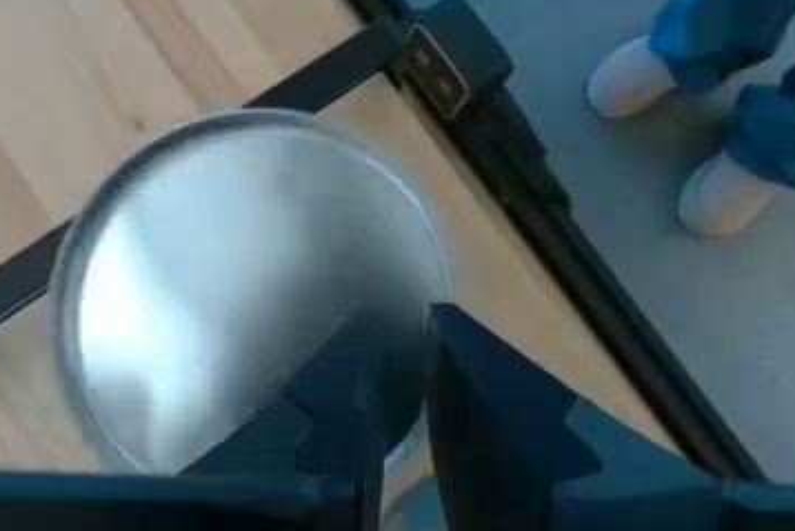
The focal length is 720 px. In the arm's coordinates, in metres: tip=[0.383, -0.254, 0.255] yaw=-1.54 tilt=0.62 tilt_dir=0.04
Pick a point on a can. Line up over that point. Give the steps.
Can: at (232, 303)
Spot straight below the gripper: (360, 384)
Gap right in the image ≈ -0.028 m
Gap up in the image ≈ 0.006 m
Image right, in the arm's axes = (cos(yaw), sin(yaw)) = (cos(-1.54), sin(-1.54)) = (0.031, -1.000)
Image up, in the arm's axes = (-sin(yaw), cos(yaw)) = (1.000, 0.031)
Move = gap right × image right + gap up × image up = -0.028 × (0.031, -1.000) + 0.006 × (1.000, 0.031) = (0.005, 0.028) m
Target = tip + move = (0.383, -0.254) + (0.005, 0.028) = (0.388, -0.226) m
Length of the move = √(0.005² + 0.028²) = 0.028 m
Already lined up (within 0.02 m)? 0.028 ≥ 0.02, so no
